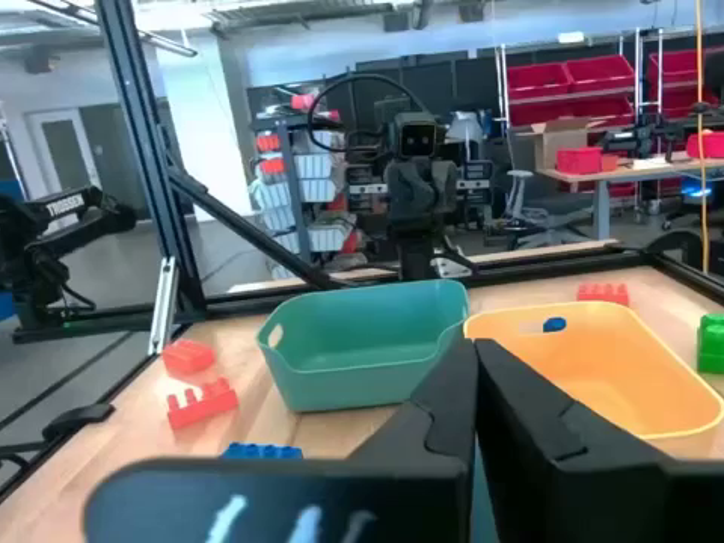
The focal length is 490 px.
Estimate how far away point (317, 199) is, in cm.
272.1
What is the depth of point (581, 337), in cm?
43.4
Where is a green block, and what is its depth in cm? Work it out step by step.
Pixel: (715, 334)
Edges: (716, 314), (716, 373)
Apparent span = 373 - 314 = 59 px
Real span ≈ 5.6 cm
Distance = focal length × real span / apparent span = 490 × 5.6 / 59 = 46.5 cm
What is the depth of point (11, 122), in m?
4.23
